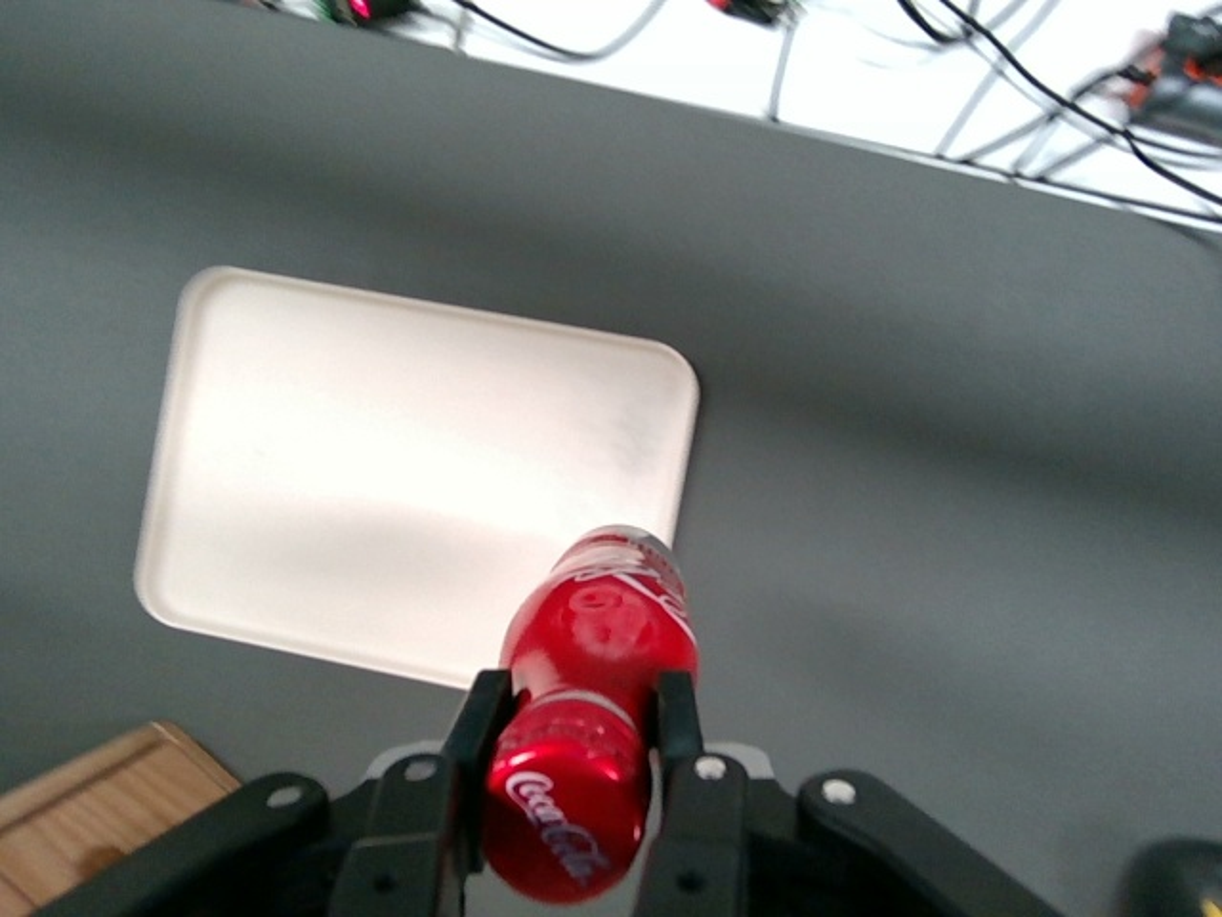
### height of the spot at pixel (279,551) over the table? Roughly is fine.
0 millimeters.

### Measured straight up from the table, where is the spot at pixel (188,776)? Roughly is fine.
19 millimeters.

